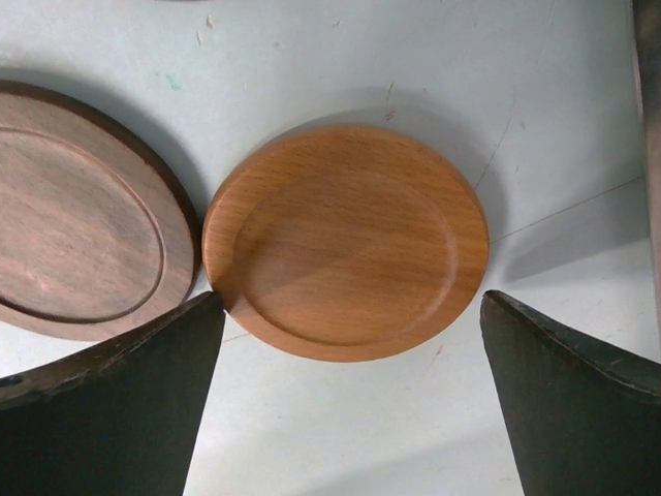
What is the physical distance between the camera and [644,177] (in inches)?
4.77

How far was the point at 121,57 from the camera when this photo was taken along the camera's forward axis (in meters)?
0.114

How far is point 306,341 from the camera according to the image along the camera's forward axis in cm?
15.8

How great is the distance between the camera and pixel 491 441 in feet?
0.691

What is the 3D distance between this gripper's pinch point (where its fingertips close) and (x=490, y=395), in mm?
88

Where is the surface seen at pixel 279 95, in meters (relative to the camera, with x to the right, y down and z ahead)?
(-0.013, -0.040, 0.119)

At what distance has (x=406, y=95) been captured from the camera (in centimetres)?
11.8

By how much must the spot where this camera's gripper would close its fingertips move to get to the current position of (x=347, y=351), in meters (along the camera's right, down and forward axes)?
(0.000, 0.020, 0.011)

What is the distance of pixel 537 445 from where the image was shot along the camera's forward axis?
0.338 ft

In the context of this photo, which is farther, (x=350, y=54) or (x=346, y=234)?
(x=346, y=234)

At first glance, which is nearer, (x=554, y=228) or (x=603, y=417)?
(x=603, y=417)

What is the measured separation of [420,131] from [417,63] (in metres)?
0.018

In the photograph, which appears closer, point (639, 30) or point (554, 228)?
point (639, 30)

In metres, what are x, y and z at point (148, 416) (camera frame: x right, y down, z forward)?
(-0.040, 0.037, 0.098)

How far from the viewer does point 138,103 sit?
0.121 m

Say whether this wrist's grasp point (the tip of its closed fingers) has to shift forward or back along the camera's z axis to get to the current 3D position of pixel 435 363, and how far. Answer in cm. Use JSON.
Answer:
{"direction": "forward", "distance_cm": 2.9}

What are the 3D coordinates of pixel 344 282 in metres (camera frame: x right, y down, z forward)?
(0.005, 0.011, 0.144)

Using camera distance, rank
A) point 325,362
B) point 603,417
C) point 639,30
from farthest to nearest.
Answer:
point 325,362 → point 639,30 → point 603,417

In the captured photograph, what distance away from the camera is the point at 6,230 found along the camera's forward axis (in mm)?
137

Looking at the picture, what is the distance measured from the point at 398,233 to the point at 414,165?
2.2 cm

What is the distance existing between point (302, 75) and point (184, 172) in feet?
0.147

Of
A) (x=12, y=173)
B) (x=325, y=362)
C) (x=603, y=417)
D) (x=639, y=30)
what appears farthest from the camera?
(x=325, y=362)

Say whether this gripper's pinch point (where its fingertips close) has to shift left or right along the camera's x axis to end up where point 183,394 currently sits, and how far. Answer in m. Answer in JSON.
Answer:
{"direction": "left", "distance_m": 0.045}

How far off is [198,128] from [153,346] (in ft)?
0.196

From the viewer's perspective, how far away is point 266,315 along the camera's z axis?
0.501 ft

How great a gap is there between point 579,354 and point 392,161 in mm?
65

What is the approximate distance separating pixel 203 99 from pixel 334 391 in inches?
5.00
